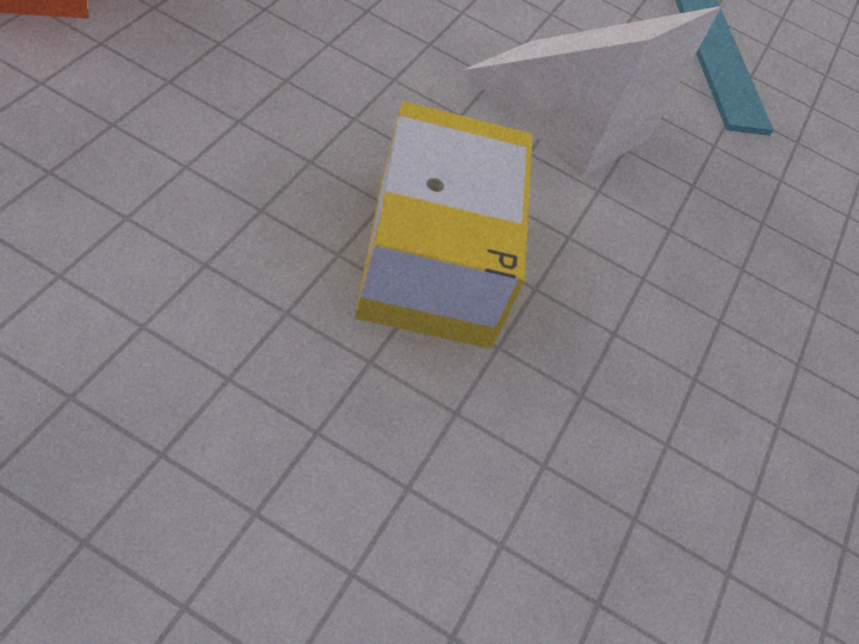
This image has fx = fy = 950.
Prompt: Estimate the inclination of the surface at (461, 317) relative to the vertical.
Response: 0°

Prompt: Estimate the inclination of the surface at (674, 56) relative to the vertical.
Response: 0°

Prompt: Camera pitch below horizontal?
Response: 51°

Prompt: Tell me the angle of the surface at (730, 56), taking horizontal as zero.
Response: 0°

